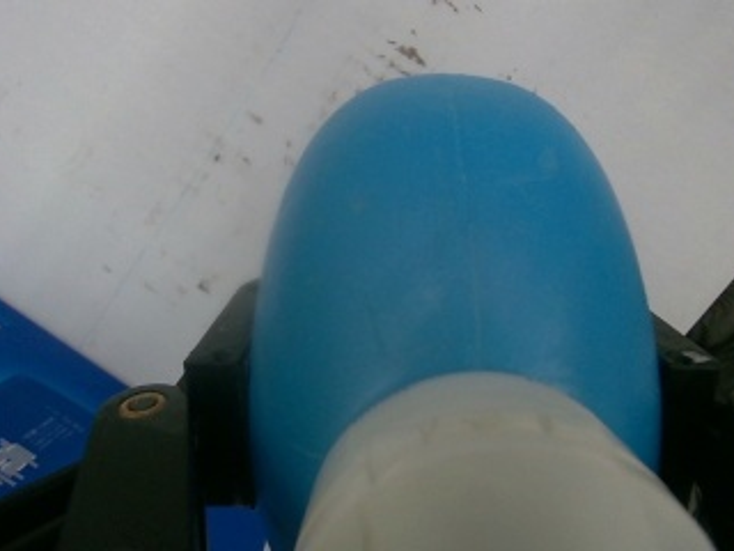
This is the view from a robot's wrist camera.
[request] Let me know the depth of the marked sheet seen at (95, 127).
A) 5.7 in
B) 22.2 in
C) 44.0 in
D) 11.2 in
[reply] D) 11.2 in
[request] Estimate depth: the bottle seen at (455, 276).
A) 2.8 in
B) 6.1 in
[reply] A) 2.8 in
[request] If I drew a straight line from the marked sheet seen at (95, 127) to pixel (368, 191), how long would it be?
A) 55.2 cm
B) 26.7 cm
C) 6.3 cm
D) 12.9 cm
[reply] B) 26.7 cm
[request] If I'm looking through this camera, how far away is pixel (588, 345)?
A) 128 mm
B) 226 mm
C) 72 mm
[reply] C) 72 mm
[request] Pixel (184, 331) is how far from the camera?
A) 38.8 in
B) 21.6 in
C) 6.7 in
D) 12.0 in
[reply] D) 12.0 in
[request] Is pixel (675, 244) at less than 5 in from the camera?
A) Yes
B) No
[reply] B) No
